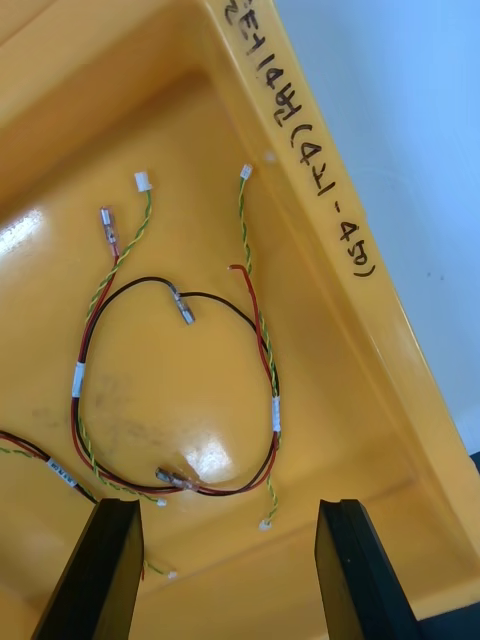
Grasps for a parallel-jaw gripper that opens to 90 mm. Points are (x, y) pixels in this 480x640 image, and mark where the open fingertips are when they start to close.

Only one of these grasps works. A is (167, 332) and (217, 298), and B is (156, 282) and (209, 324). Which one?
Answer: A

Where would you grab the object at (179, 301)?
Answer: [[158, 314], [203, 287]]

